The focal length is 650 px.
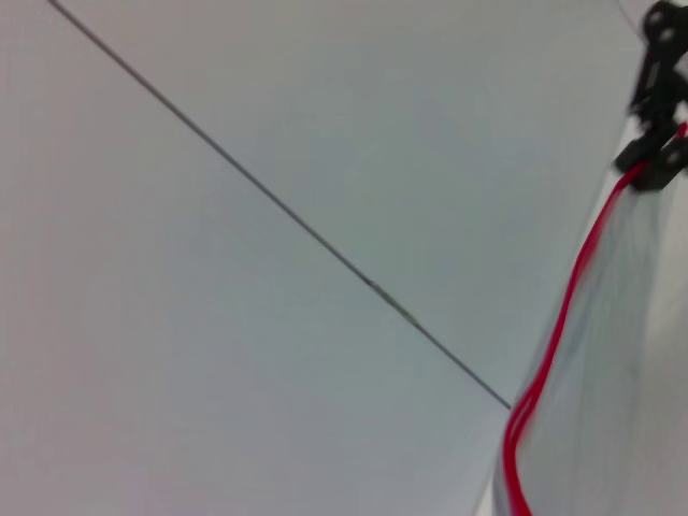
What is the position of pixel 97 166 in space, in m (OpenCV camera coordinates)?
(-0.123, -0.049, 0.339)

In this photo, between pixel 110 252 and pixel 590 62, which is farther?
pixel 590 62

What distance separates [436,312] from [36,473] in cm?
27.3

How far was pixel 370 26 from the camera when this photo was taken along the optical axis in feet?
1.46

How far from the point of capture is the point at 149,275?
0.35 metres

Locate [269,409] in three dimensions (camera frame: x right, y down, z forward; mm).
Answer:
(-40, 88, 390)

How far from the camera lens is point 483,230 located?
498 millimetres

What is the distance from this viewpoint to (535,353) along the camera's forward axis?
52.2 centimetres

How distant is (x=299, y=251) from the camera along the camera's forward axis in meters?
0.41

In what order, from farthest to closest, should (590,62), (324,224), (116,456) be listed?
(590,62), (324,224), (116,456)

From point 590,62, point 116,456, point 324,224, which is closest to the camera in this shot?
point 116,456

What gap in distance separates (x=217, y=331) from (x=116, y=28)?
17.3cm

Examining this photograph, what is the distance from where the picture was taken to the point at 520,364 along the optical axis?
51.4cm

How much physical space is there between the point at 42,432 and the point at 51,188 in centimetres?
11.7

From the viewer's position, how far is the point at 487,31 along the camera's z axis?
0.51 metres

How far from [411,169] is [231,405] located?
0.20 m

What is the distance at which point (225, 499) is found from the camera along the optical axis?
1.205ft

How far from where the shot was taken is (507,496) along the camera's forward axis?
18.46 inches

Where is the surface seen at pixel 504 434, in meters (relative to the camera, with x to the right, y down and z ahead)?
(0.127, 0.132, 0.499)

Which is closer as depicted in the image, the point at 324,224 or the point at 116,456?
the point at 116,456

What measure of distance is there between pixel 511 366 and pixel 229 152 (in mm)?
274

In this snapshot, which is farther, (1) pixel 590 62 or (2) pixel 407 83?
(1) pixel 590 62

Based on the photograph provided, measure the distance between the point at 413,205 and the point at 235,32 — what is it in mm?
165
